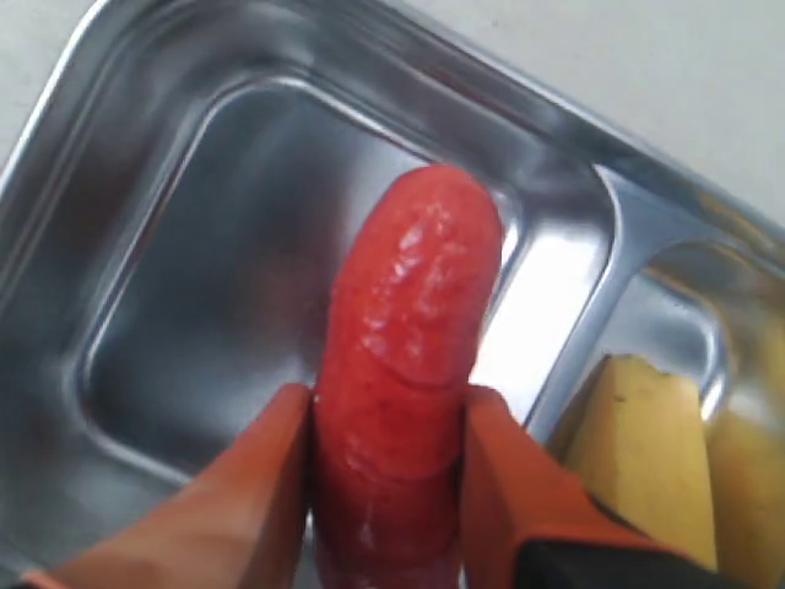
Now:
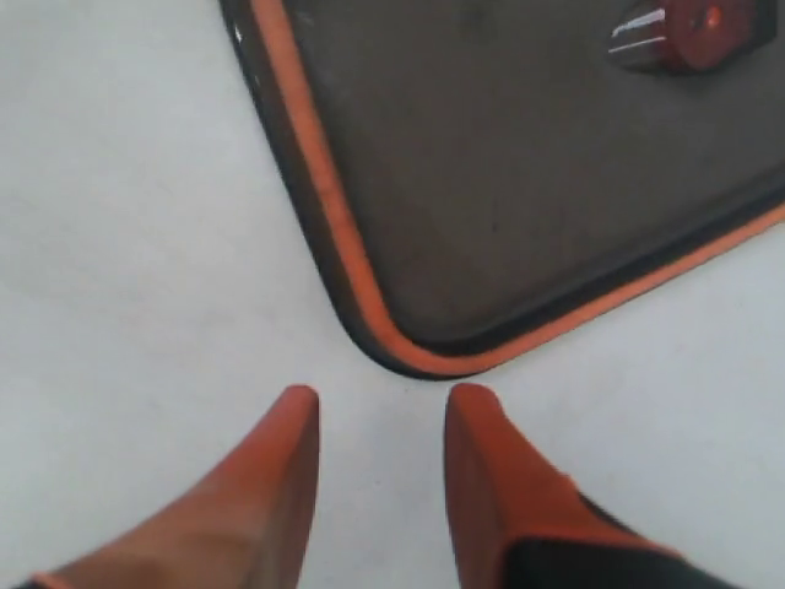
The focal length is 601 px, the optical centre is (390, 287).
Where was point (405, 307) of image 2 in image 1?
out of view
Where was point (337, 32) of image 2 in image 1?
out of view
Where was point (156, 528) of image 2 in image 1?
on the gripper
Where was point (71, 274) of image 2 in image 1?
out of view
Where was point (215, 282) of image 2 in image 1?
out of view
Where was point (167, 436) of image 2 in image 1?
out of view
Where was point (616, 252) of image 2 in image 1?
out of view
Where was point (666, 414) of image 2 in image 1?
out of view
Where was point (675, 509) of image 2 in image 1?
out of view
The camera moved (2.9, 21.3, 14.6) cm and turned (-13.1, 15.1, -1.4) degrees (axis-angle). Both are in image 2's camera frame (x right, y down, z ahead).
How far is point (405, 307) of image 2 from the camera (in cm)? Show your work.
Same point in image 1: out of view, so can't triangulate
Depth by eye ≈ 18.3 cm
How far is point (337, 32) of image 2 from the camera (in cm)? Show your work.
Same point in image 1: out of view, so can't triangulate
Depth by eye ≈ 14.9 cm
